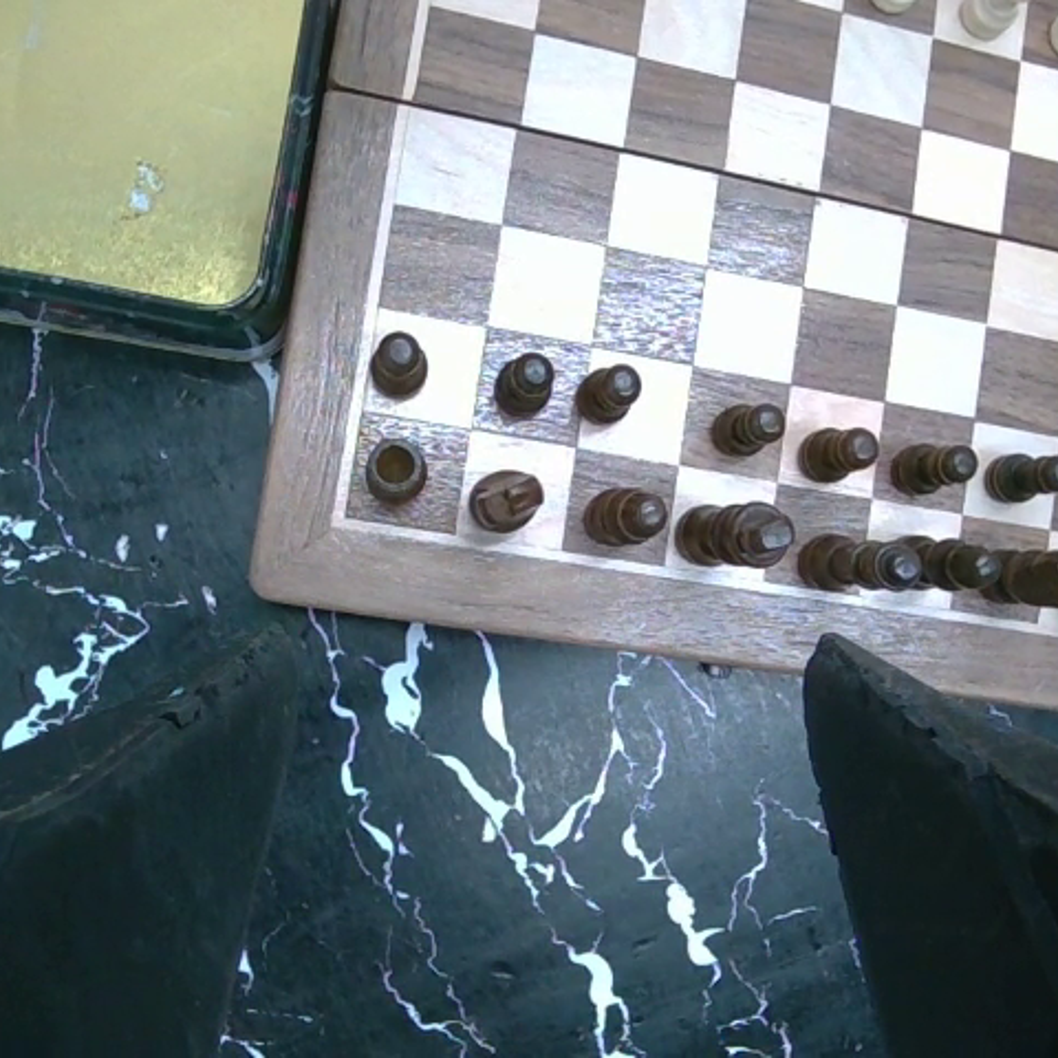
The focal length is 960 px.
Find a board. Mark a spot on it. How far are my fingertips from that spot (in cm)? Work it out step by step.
Where the fingertips would meet: at (547, 652), depth: about 14.9 cm
Board: at (512, 241), depth: about 27.1 cm
Forward = object depth - fingertip depth = 27.1 - 14.9 = 12.2 cm
Right of the fingertips: about -1.2 cm
Down from the fingertips: about -10.2 cm
Straight-line distance = sqrt(forward^2 + right^2 + down^2) = sqrt(12.2^2 + (-1.2)^2 + (-10.2)^2) = 15.9 cm
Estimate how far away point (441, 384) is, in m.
0.27
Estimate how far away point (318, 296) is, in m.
0.26
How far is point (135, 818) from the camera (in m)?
0.09
